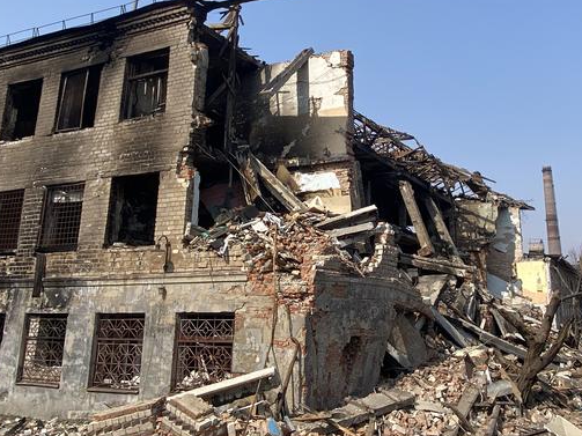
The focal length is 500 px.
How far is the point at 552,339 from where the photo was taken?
1419 cm

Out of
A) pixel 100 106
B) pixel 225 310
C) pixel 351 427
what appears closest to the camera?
pixel 351 427

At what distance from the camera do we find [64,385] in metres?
10.3

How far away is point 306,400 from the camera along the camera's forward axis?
25.9ft

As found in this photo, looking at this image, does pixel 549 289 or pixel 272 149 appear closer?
pixel 272 149

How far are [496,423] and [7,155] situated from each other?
12474 mm

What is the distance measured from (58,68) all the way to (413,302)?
10397mm

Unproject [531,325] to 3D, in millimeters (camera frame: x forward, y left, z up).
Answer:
(14354, -7173, -3213)

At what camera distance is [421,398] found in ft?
28.9

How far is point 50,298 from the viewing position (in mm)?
11107

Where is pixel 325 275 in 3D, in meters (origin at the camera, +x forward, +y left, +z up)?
(8.31, -0.59, -0.96)

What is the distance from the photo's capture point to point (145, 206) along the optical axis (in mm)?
12375

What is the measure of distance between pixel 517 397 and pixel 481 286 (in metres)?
7.36

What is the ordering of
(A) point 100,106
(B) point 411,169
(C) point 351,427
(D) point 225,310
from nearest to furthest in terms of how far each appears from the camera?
(C) point 351,427 → (D) point 225,310 → (A) point 100,106 → (B) point 411,169

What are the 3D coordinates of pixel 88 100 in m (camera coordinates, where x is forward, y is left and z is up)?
(13.05, 5.01, 2.95)

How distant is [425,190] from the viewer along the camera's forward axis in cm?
1701

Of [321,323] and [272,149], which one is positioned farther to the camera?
[272,149]

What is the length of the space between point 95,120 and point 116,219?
2.47 metres

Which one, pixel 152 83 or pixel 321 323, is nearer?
pixel 321 323

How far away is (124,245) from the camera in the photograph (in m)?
10.9

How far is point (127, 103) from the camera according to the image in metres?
12.1

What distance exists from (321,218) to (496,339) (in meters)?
5.45

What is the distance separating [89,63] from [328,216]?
279 inches
